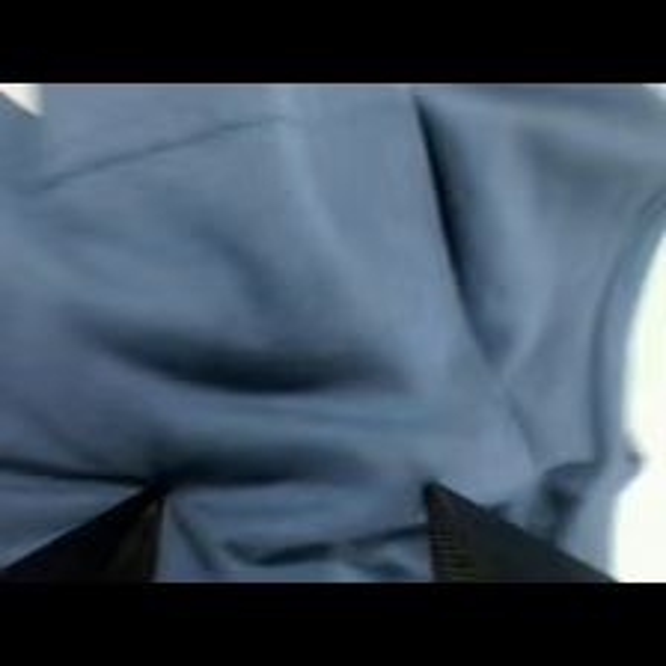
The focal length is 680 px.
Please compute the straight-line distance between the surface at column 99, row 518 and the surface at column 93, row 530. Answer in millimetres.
8 millimeters
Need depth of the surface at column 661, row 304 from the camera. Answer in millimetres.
240 millimeters
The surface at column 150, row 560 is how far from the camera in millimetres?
181 millimeters
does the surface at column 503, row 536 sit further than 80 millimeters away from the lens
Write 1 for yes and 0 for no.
1
